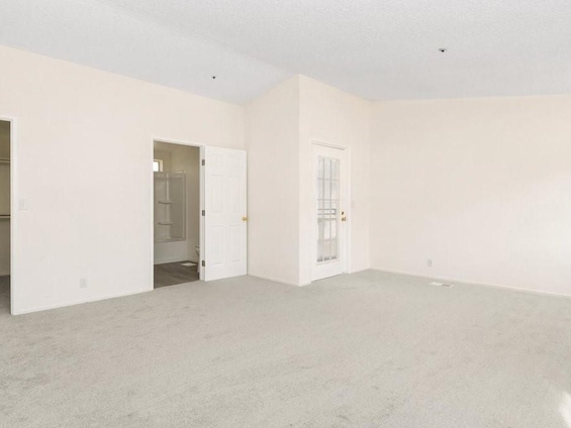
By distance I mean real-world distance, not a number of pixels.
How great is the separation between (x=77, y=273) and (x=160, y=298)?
98 centimetres

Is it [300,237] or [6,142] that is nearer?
[300,237]

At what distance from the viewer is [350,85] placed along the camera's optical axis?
521 cm

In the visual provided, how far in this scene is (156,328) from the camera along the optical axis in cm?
341

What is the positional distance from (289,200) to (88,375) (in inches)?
131

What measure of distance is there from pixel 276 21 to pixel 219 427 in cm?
319

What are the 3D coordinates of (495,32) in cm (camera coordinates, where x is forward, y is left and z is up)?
(316, -182, 157)

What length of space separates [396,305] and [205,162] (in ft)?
10.7

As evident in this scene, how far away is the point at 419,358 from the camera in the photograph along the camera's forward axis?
277 cm

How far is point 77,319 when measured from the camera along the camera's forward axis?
364cm

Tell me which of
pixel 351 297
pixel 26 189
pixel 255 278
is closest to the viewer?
pixel 26 189

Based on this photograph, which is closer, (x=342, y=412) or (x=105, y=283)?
(x=342, y=412)

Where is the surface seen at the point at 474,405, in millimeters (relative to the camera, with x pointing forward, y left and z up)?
(2152, -1109, -1124)

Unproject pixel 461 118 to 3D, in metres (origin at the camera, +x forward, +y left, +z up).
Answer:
(5.37, -2.58, 1.40)

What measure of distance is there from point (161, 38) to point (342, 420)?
149 inches

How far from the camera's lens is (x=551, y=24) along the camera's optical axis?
294cm

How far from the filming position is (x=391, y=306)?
13.7ft

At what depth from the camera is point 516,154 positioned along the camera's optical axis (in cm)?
494

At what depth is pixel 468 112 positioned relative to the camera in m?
5.31

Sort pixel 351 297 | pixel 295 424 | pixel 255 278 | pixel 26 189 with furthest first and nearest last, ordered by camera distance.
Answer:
pixel 255 278 > pixel 351 297 > pixel 26 189 > pixel 295 424

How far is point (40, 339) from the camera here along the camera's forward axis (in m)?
3.12

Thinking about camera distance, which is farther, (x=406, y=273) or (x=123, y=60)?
(x=406, y=273)

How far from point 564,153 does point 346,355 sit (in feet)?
13.1
